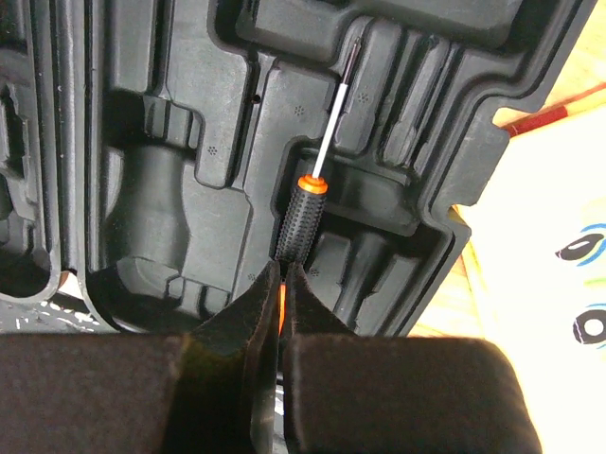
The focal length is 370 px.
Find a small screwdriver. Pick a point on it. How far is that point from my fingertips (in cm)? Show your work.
Where the fingertips would meet: at (284, 273), depth: about 14.9 cm
Small screwdriver: at (301, 219), depth: about 13.8 cm
Ahead = object depth - fingertip depth = 13.8 - 14.9 = -1.1 cm
Right of the fingertips: about 0.7 cm
Down from the fingertips: about -2.1 cm
Straight-line distance = sqrt(ahead^2 + right^2 + down^2) = sqrt((-1.1)^2 + 0.7^2 + (-2.1)^2) = 2.5 cm
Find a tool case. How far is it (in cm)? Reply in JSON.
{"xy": [163, 122], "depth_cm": 15.5}
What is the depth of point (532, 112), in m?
0.107
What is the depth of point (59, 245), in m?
0.158
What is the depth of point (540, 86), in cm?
10.4
